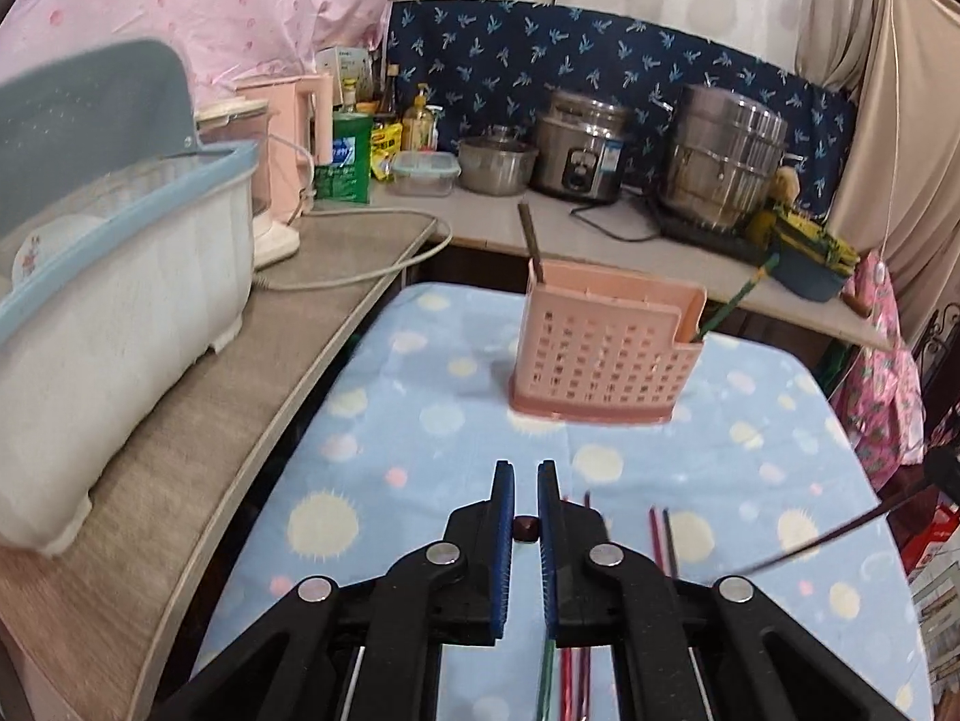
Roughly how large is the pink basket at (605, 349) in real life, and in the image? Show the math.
Real size ~ 15.9 cm
Edges: (597, 422), (620, 270)
Apparent size = sqrt((620 - 597)**2 + (422 - 270)**2) = 154 px
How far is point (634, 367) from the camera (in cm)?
40.2
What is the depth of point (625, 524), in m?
0.340
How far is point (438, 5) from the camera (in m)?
0.852
